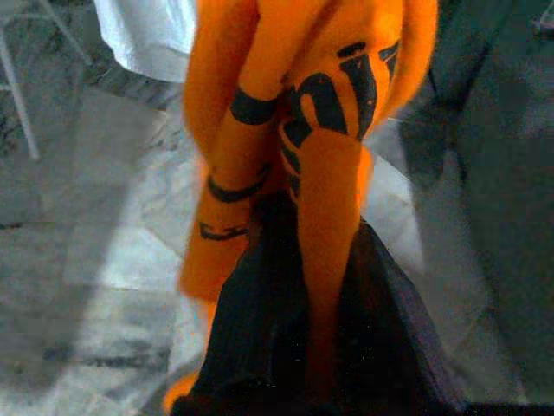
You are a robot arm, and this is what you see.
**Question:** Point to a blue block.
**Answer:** There isn't a blue block in this view.

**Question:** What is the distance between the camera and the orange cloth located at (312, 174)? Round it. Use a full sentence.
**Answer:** The camera depth at the orange cloth located at (312, 174) is 6 cm.

